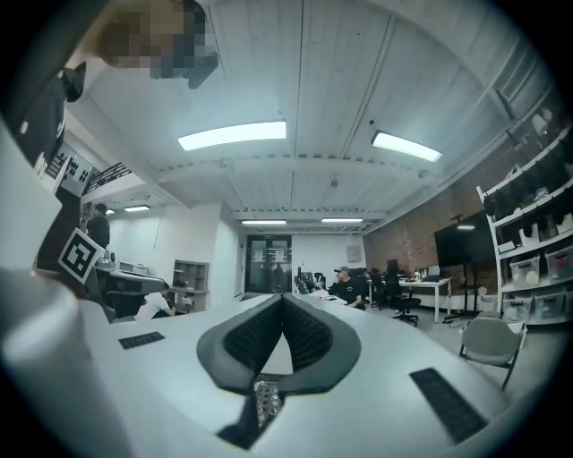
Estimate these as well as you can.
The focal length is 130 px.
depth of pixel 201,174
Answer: about 6.6 feet
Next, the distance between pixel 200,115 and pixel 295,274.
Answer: about 15.1 feet
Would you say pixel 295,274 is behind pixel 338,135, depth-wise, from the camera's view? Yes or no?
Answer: yes
